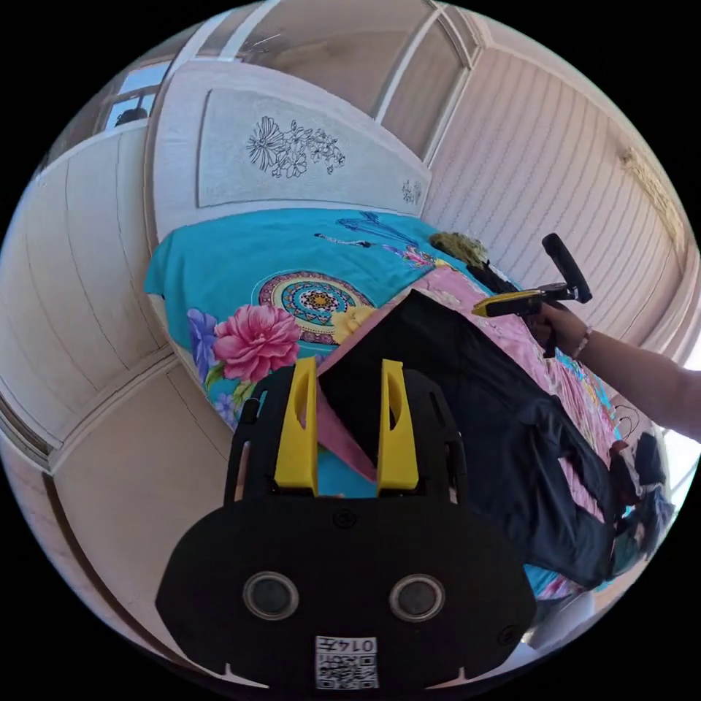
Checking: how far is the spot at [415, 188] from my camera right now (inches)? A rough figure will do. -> I'd estimate 46 in.
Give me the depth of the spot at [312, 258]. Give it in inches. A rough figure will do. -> 16 in.
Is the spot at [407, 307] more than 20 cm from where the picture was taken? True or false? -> true
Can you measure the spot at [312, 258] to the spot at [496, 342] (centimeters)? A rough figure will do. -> They're about 47 cm apart.
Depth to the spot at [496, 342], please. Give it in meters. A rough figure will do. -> Depth: 0.43 m.
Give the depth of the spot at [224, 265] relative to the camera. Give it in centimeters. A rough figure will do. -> Around 30 cm.
